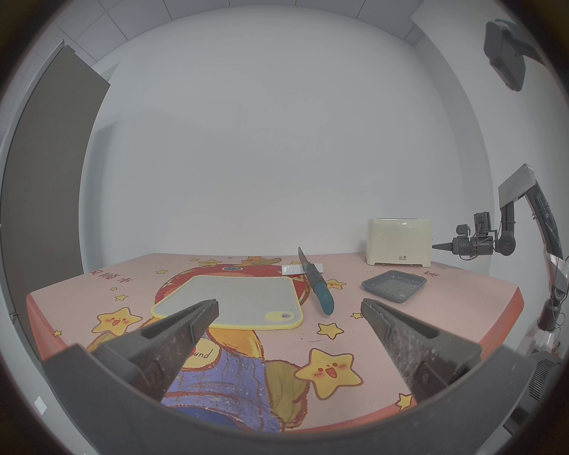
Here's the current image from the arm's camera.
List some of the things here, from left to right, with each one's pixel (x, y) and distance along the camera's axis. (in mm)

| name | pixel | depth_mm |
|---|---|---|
| white cutting board | [249, 303] | 256 |
| knife with teal handle | [319, 286] | 233 |
| cream toaster | [390, 241] | 447 |
| dark gray square tray | [396, 286] | 297 |

